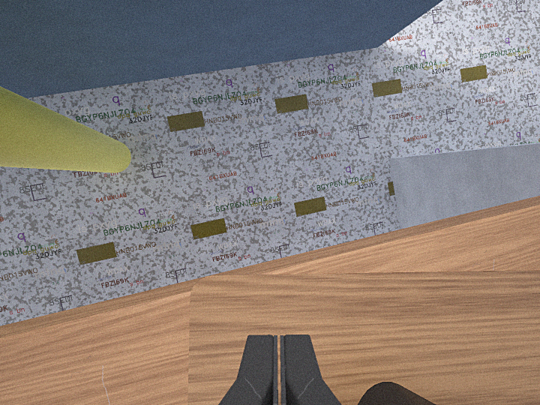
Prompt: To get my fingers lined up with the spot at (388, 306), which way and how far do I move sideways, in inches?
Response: right by 3 inches

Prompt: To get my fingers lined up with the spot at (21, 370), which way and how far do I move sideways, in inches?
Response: left by 6 inches

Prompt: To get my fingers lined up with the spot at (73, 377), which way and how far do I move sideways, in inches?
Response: left by 5 inches

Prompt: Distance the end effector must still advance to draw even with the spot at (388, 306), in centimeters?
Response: 10 centimeters

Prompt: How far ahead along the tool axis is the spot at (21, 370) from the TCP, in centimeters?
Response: 5 centimeters

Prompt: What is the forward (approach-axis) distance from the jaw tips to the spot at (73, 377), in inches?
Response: 2 inches

